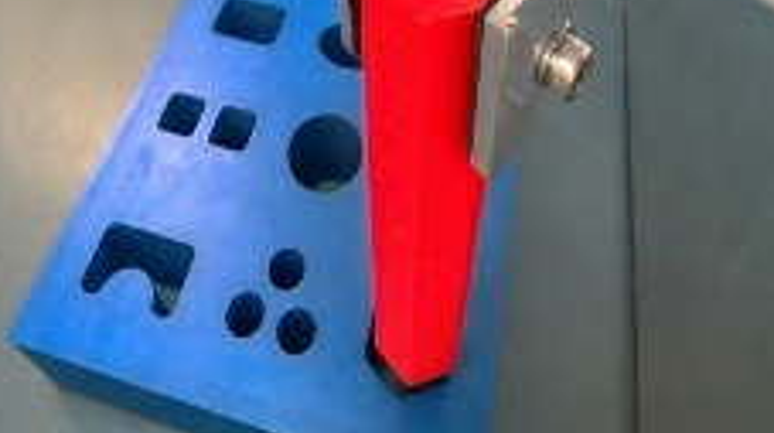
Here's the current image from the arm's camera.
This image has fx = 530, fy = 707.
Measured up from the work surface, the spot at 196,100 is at 47 mm.
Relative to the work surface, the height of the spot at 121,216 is 50 mm.
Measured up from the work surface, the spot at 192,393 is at 50 mm.
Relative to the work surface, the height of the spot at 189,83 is 50 mm.
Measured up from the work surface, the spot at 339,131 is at 40 mm.
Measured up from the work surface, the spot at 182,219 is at 50 mm.
